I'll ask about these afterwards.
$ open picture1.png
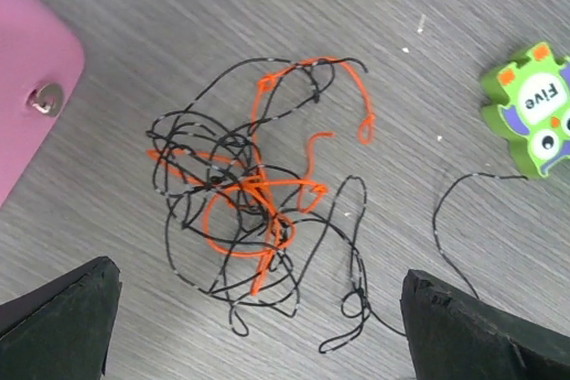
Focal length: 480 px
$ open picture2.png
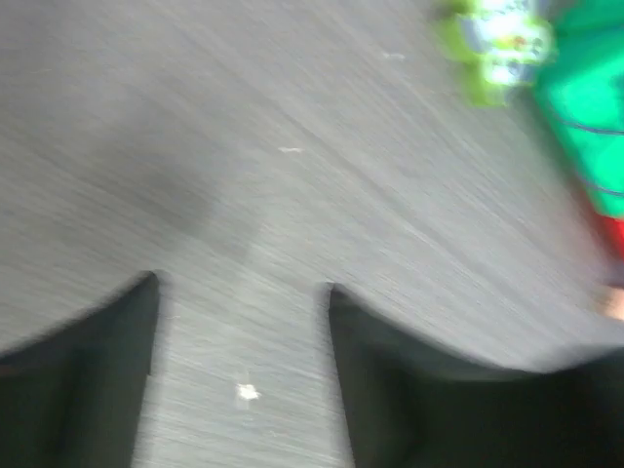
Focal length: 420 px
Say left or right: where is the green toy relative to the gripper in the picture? right
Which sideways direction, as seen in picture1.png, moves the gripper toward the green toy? right
